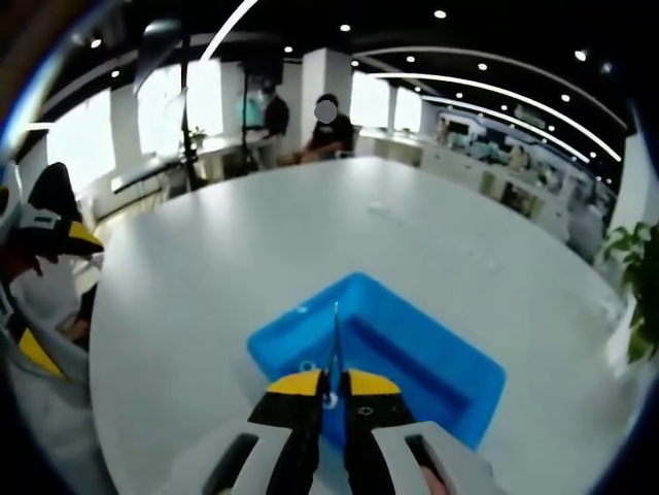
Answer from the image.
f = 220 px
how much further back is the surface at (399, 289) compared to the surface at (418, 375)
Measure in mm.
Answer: It's 97 mm farther away.
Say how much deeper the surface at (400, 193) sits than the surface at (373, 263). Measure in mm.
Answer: My estimate is 256 mm.
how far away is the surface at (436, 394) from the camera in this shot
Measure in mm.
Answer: The surface at (436, 394) sits about 153 mm away.
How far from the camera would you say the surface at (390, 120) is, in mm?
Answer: 4311 mm or so.
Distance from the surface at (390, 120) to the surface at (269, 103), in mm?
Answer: I'd say 3804 mm.
